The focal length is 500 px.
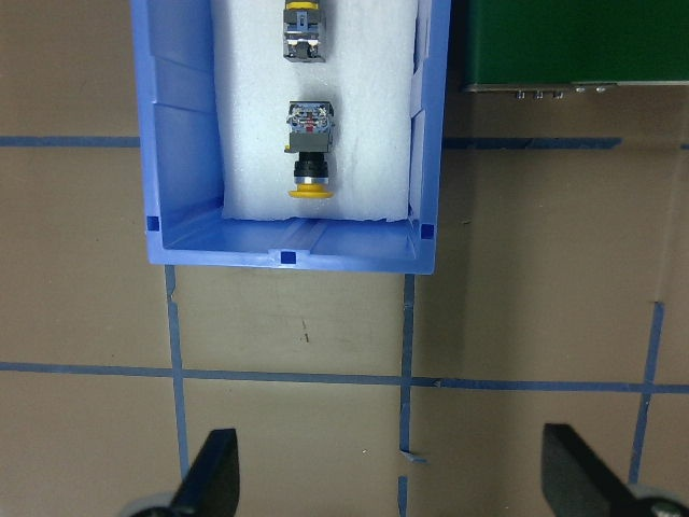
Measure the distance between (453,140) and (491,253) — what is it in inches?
4.35

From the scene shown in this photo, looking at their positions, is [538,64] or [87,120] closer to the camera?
[538,64]

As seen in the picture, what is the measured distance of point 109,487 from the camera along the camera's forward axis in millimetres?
556

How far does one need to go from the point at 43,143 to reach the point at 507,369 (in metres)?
0.497

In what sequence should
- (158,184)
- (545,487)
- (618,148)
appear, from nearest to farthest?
(545,487), (158,184), (618,148)

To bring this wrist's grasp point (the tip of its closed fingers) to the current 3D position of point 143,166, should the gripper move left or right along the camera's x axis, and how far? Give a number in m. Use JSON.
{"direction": "left", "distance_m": 0.148}

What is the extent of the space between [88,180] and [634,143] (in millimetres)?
502

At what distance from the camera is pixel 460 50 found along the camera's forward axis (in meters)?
0.406

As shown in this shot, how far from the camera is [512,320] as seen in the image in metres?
0.482

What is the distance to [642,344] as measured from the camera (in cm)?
48.2

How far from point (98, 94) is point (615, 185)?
0.477 meters

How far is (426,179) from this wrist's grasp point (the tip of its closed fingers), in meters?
0.202

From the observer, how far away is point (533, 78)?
1.187ft

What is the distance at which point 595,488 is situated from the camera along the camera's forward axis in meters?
0.113

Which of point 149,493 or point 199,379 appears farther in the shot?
point 149,493

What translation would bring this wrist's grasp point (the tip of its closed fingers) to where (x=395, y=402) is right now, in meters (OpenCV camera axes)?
(0.037, 0.087, 0.349)

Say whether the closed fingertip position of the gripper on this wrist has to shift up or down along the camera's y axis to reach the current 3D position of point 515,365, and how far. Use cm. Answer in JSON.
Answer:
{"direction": "down", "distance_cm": 4.6}

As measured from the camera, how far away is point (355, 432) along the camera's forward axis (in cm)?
52.0

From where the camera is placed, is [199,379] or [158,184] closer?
[158,184]

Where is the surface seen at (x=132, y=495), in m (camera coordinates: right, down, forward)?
(-0.239, 0.263, 0.556)

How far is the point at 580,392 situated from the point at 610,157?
0.229 m

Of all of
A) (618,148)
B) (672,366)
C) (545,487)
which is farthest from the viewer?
(672,366)

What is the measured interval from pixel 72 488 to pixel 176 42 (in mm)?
497

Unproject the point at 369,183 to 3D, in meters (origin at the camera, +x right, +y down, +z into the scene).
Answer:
(0.019, -0.066, 0.428)

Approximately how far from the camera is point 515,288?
0.474m

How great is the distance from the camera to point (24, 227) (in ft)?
1.612

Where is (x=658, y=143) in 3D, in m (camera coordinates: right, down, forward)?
(0.274, -0.103, 0.438)
